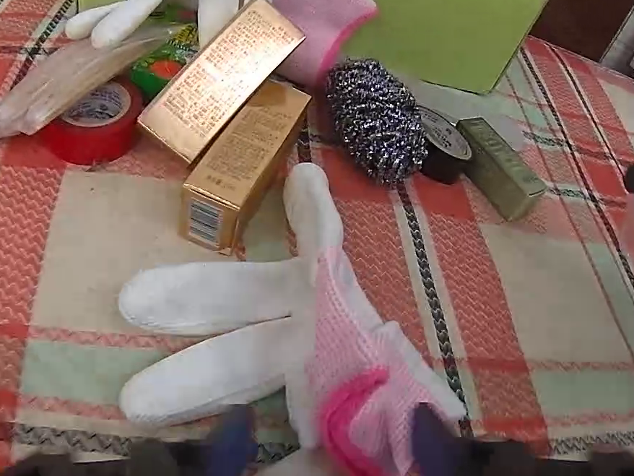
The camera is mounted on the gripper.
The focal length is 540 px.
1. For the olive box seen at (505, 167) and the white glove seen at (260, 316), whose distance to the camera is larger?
I think the olive box.
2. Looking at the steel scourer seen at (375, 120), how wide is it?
I'd put it at 4.4 centimetres.
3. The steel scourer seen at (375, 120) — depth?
About 24.7 centimetres.
